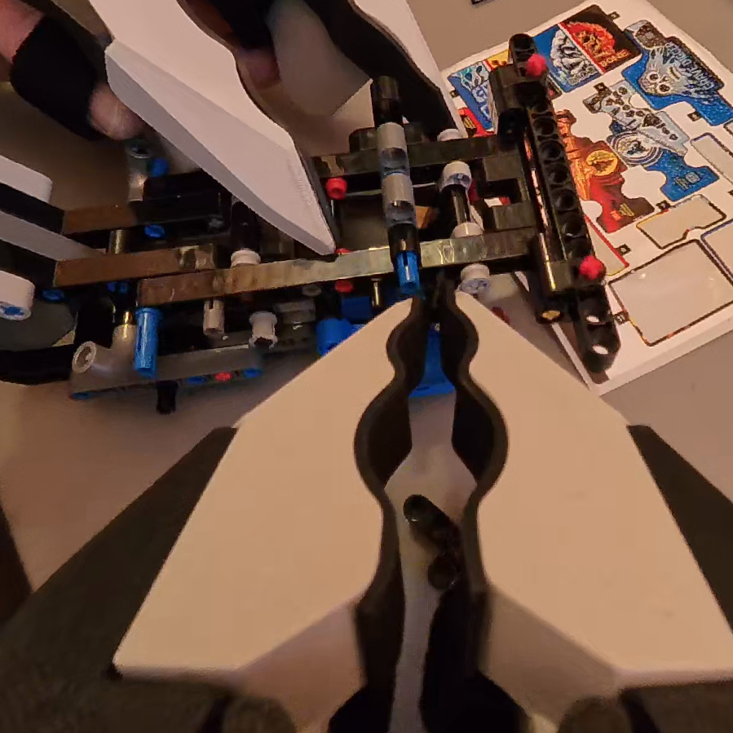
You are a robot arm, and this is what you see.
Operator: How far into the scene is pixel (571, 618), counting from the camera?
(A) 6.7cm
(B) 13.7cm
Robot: (A)
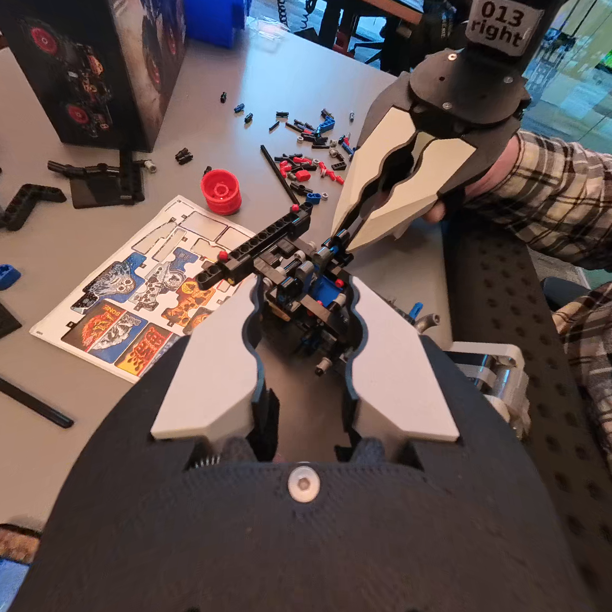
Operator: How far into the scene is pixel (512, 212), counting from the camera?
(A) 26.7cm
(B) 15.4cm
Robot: (A)
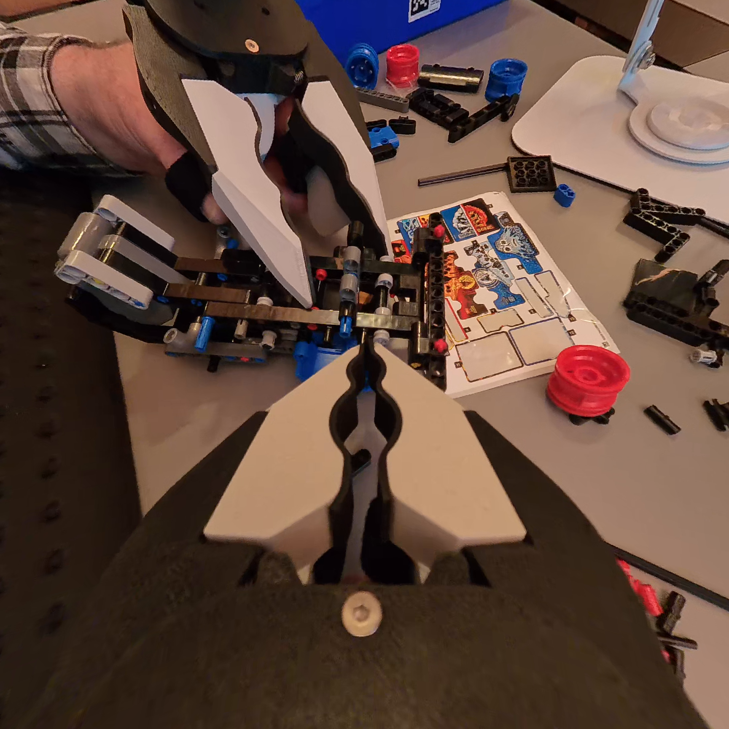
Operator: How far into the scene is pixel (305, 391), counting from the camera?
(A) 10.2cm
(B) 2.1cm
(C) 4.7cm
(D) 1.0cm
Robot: (A)
